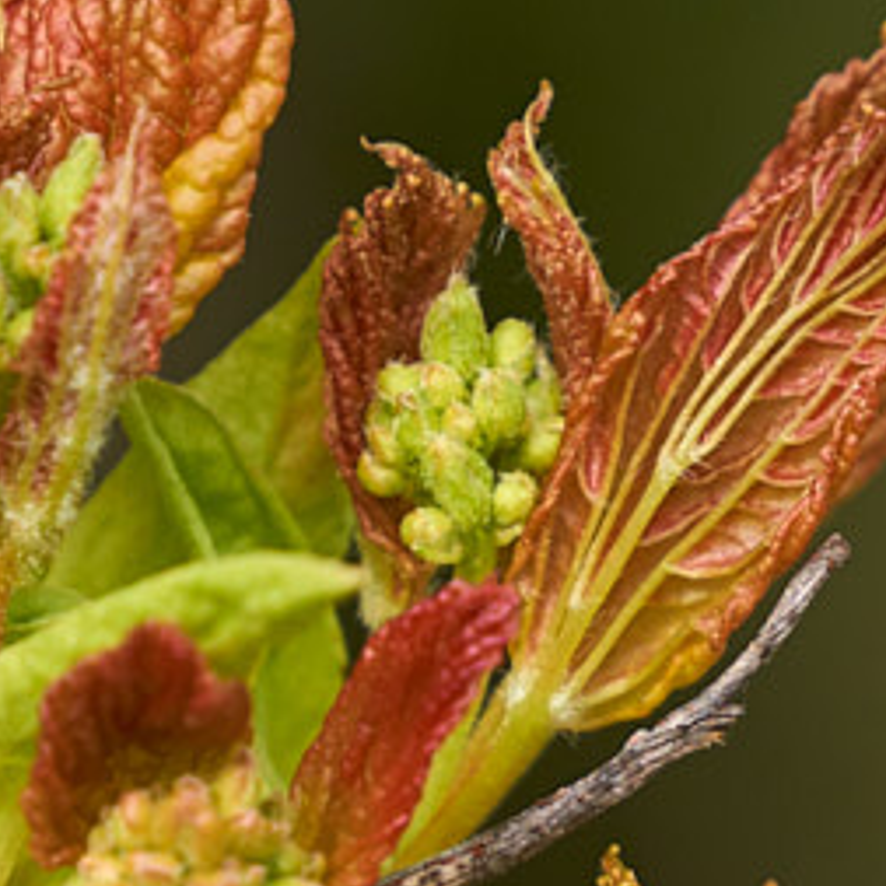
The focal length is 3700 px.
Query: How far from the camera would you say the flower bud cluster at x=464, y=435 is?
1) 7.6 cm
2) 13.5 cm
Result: 2) 13.5 cm
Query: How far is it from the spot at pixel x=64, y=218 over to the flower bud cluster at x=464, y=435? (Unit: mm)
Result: 17 mm
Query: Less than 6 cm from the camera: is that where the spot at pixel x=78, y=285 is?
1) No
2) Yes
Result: 1) No
